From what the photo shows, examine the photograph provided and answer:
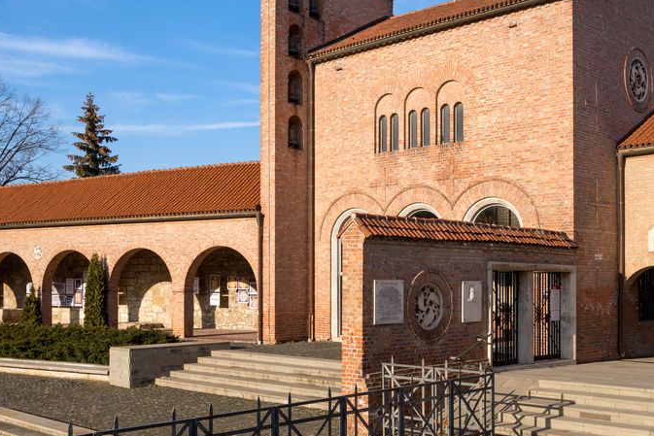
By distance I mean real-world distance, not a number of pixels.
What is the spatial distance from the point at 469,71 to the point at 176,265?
10130 millimetres

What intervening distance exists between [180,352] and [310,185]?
6470 millimetres

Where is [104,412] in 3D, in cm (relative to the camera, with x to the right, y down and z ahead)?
(-394, 344, 1424)

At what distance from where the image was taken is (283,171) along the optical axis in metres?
21.8

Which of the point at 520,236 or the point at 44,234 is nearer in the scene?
the point at 520,236

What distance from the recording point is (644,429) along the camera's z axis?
11.5 metres

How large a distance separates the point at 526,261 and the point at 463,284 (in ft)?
6.97

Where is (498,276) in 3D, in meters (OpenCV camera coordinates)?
(3.41, 1.16, 16.04)

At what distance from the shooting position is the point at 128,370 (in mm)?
17069

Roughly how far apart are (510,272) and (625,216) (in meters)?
3.90

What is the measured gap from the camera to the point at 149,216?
2388 cm

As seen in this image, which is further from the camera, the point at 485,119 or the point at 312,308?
the point at 312,308

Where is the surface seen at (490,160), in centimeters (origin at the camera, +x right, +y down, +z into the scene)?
(376, -132, 1851)

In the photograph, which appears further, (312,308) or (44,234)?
(44,234)

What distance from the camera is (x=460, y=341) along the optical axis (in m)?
14.5

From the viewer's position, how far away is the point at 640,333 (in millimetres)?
19146

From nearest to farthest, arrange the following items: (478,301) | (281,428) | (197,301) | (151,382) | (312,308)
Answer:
(281,428)
(478,301)
(151,382)
(312,308)
(197,301)

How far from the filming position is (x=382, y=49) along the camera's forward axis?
21008mm

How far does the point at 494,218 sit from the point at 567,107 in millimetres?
3214

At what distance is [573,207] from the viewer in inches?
670

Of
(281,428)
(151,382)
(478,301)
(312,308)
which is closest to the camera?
(281,428)

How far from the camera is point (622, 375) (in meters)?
14.7

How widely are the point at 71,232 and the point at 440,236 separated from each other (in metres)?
15.7
